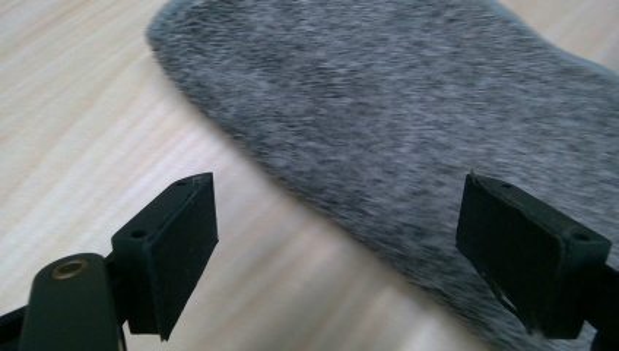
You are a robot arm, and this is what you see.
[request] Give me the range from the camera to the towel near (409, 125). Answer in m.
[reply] 0.142 m
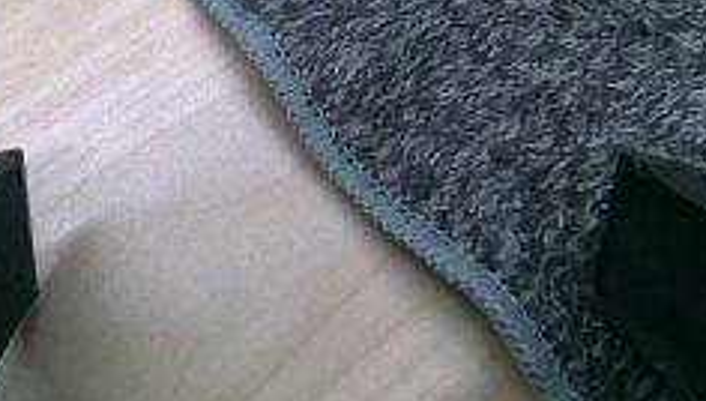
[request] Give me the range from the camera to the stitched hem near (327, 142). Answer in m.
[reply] 0.111 m
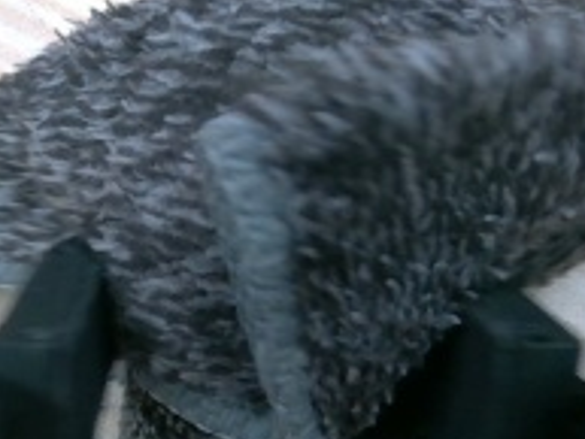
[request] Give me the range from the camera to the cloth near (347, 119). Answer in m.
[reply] 0.073 m
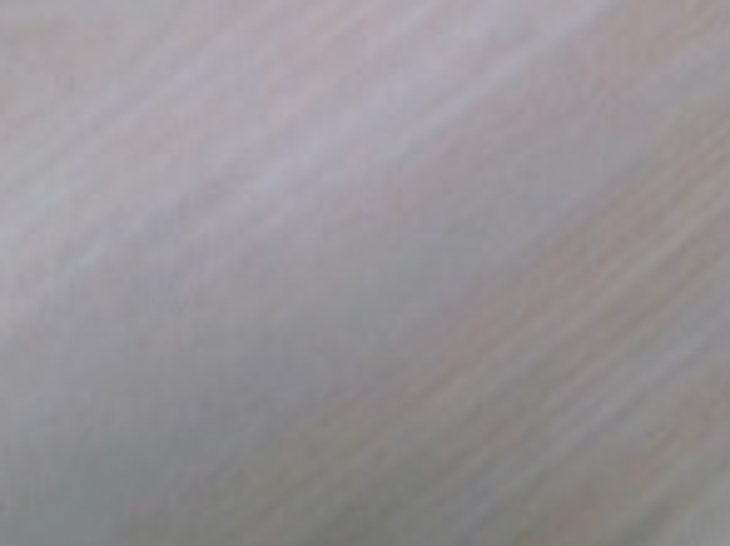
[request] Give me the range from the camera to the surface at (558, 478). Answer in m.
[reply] 0.148 m
